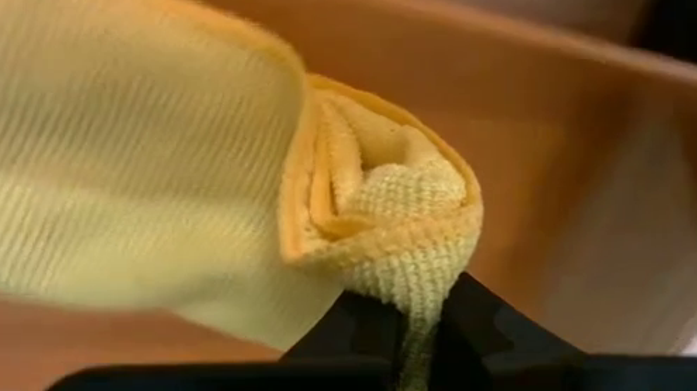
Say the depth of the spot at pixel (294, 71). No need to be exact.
12 centimeters.
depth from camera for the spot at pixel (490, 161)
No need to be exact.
15 centimeters.
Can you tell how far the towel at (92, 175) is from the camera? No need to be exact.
12 centimeters.
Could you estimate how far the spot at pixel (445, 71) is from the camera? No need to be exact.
13 centimeters.
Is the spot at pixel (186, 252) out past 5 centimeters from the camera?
Yes.
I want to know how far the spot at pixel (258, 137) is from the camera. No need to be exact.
12 centimeters.
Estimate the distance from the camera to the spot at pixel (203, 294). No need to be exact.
13 centimeters.
